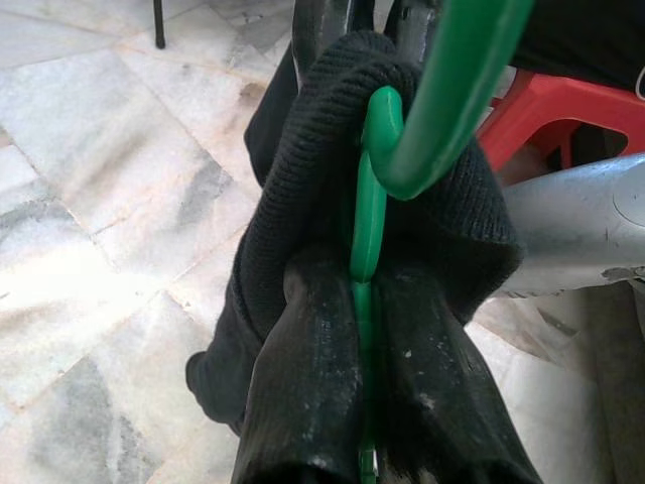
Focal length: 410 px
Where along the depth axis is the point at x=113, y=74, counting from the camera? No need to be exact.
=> 99 centimeters
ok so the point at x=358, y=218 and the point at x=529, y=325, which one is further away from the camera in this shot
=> the point at x=529, y=325
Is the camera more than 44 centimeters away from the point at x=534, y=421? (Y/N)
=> Y
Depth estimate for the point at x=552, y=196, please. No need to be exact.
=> 27 centimeters
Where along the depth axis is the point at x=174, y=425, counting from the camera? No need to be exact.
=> 72 centimeters
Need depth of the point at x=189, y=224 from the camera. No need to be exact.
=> 87 centimeters
